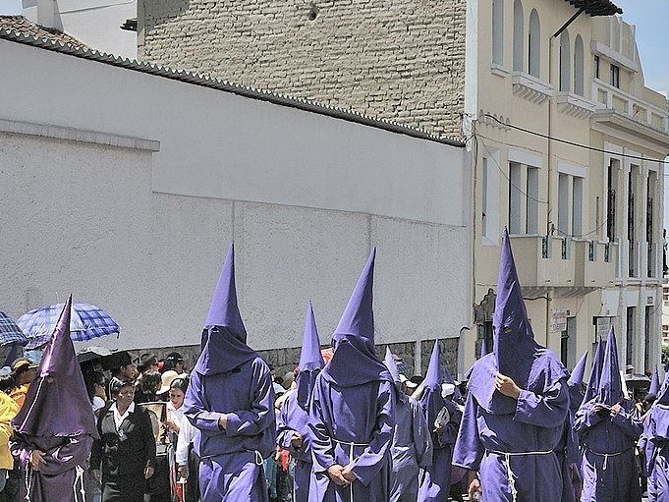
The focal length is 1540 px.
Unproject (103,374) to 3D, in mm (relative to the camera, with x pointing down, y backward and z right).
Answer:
(1347, -16670, -2514)

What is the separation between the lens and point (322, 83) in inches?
1391

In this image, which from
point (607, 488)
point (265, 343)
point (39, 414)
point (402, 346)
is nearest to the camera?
point (39, 414)

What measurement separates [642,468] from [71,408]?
11251 mm

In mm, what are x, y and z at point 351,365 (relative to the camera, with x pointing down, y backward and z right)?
(804, -10784, 116)

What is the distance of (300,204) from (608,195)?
19689 millimetres

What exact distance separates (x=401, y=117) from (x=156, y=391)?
1789 cm

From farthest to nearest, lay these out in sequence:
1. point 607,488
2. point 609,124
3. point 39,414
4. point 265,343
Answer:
point 609,124
point 265,343
point 607,488
point 39,414

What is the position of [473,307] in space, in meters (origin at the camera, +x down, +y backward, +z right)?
(1.27, -34.32, 3.06)

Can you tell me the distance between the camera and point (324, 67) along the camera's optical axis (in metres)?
35.3

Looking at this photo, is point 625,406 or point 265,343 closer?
point 625,406

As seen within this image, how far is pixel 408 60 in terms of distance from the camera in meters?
34.7

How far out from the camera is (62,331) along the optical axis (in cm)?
1108

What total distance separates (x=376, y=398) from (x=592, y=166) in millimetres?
33028

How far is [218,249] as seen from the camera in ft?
78.7

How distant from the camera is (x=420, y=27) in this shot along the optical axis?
34.5m

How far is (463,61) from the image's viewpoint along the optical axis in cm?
3418

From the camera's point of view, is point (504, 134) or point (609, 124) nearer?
point (504, 134)

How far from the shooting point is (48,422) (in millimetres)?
10929

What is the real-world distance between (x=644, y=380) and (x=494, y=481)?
14402mm

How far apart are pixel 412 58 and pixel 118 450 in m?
20.8

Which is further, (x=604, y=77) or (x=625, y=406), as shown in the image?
(x=604, y=77)

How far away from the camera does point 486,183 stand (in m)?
35.0
